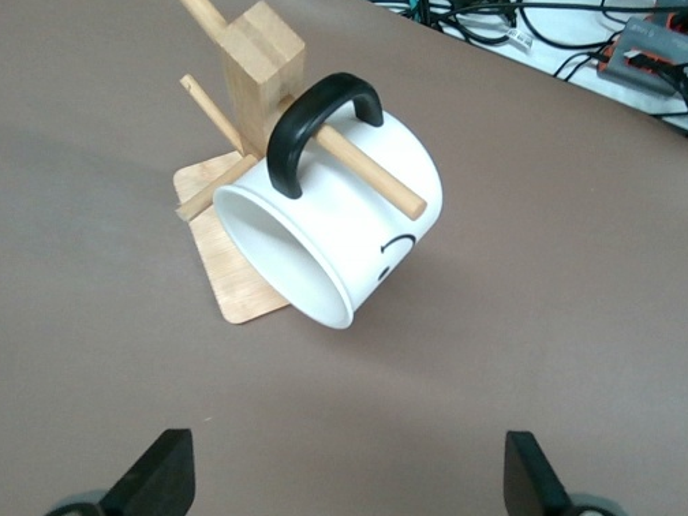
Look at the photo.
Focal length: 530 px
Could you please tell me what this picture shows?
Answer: A white mug with a black handle hangs on a wooden mug rack on a brown surface, with black gripper fingers at the bottom edge.
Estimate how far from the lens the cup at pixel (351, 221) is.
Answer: 246 mm
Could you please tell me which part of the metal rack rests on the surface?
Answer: The rack is wooden rather than metal, and its flat base rests on the surface.
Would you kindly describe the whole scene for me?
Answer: A wooden rack with several pegs stands on a plain brown surface, and a white mug with a simple face drawn on it hangs from one peg by its handle. Two black gripper fingers reach in from the bottom of the view. In the top right corner, black cables and a grey device lie on a white surface.
